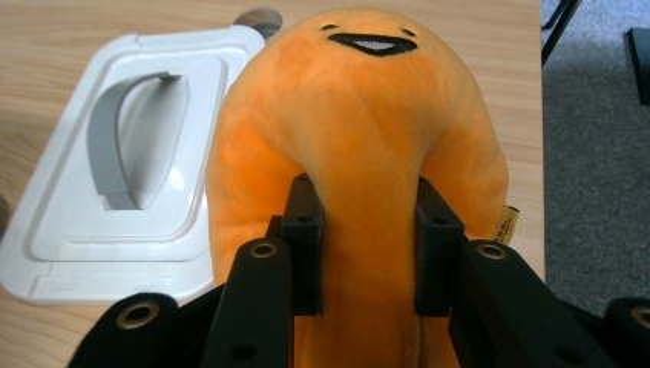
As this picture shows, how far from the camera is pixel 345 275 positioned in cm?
8.0

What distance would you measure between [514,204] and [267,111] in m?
0.184

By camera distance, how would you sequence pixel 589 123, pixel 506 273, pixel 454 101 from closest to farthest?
pixel 506 273
pixel 454 101
pixel 589 123

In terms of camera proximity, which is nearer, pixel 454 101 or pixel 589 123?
pixel 454 101

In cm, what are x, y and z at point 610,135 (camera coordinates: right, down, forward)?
(77.1, -12.9, 89.0)

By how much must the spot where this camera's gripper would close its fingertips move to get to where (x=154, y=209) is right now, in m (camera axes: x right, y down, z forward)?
(-0.126, 0.011, 0.116)

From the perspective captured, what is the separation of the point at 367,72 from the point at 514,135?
0.193 metres

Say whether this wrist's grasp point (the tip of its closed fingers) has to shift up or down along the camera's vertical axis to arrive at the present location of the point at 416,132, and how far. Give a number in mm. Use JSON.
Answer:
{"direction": "up", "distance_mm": 20}

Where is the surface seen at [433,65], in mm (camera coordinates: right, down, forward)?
(32, -35, 97)

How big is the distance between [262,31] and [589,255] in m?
0.862

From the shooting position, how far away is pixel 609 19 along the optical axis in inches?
42.19

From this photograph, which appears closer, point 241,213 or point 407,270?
point 407,270

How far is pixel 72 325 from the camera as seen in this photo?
206mm

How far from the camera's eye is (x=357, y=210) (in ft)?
0.265

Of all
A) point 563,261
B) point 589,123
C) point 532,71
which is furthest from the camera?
point 589,123

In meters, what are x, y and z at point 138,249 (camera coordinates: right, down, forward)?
(-0.125, 0.044, 0.223)

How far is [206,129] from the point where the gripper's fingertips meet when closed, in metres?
0.179

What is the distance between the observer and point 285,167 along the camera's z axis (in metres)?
0.098

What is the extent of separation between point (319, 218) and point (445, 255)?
0.030 m

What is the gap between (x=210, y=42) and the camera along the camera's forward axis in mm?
299

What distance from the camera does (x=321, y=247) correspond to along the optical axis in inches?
3.13

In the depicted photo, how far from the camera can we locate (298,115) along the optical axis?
0.088 m

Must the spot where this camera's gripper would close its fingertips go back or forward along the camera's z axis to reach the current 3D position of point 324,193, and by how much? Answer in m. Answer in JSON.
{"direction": "back", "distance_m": 0.029}

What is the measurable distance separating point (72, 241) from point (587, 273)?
94.0cm

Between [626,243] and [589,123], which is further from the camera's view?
[589,123]

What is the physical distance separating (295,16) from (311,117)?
277mm

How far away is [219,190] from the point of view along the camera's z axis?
109mm
